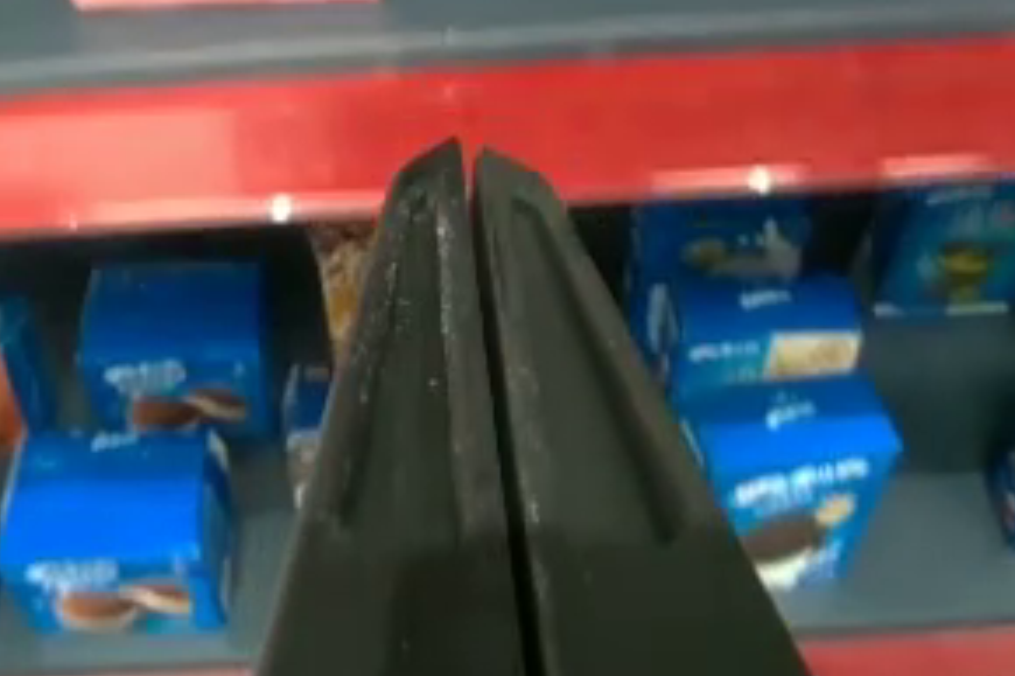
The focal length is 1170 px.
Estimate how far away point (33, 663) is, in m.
0.628
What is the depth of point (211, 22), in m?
0.355
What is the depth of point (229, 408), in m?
0.655
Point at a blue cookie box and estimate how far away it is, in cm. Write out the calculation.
Location: (796, 439)
Endpoints: (769, 387), (852, 553)
Span in pixels = √((852 - 769)² + (553 - 387)²) = 186 px
Actual span ≈ 9.9 cm
Depth = focal length × actual span / span in pixels = 1170 × 9.9 / 186 = 62.3 cm
